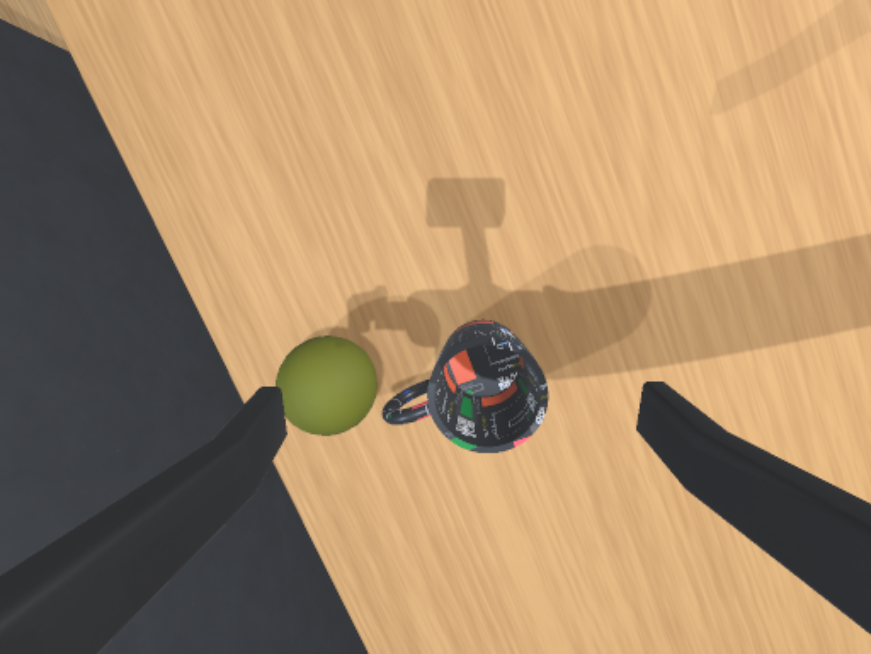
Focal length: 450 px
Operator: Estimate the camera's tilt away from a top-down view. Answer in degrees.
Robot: 11
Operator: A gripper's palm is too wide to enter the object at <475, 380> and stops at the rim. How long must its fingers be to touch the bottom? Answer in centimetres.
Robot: 8.5
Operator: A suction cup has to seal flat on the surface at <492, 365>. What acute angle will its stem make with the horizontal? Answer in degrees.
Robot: 90
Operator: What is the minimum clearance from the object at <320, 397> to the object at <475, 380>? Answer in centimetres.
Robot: 1.0
